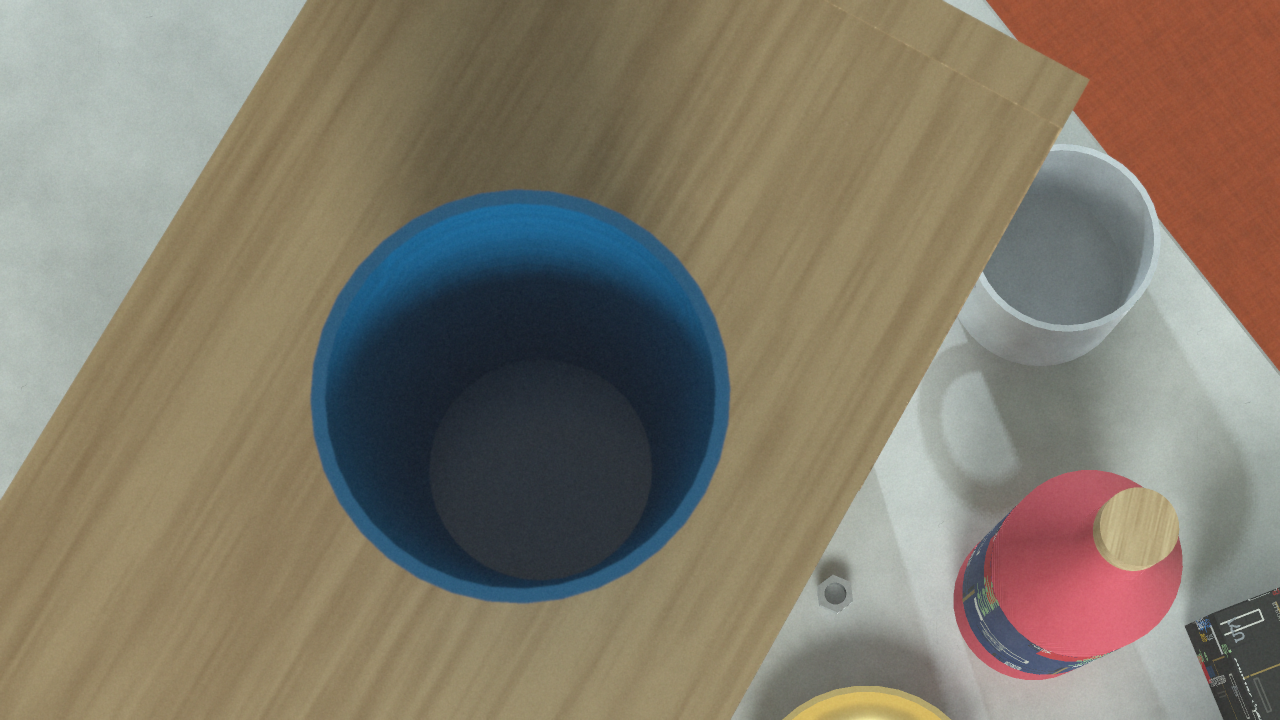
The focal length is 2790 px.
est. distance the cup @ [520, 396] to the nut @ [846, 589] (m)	0.68
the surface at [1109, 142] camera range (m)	2.31
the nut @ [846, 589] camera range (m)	1.34
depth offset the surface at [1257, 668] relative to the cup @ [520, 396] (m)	0.59
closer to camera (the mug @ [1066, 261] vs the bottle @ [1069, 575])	bottle
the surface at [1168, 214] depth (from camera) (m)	2.30
